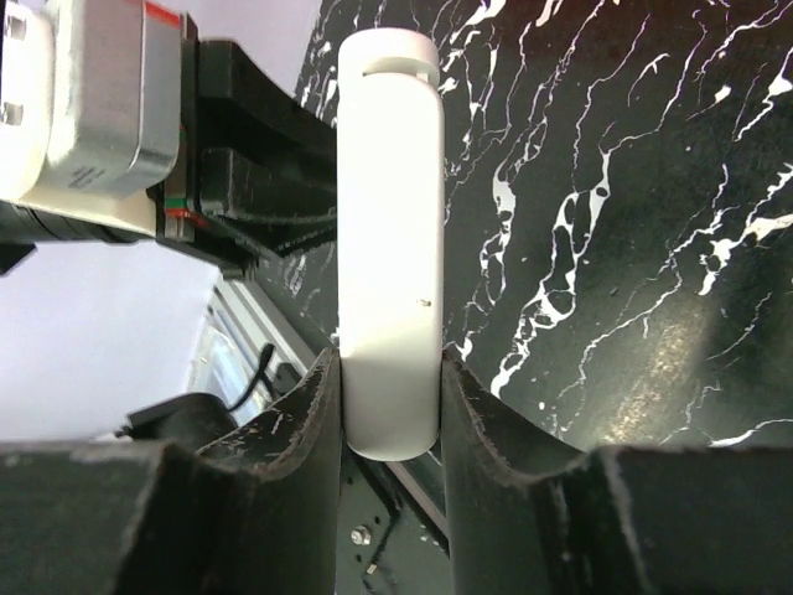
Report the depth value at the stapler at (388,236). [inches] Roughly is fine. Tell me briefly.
The depth of the stapler at (388,236) is 5 inches.

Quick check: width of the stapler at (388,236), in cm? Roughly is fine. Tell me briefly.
From the image, the width of the stapler at (388,236) is estimated at 3 centimetres.

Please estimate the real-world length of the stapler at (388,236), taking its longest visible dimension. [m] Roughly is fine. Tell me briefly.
The longest side of the stapler at (388,236) is approximately 0.11 metres.

